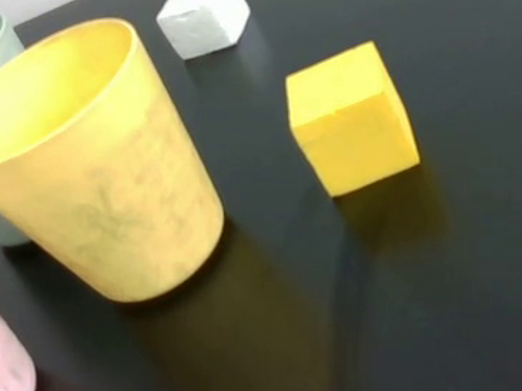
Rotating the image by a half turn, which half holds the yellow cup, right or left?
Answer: Right.
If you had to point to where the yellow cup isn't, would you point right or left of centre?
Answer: Right.
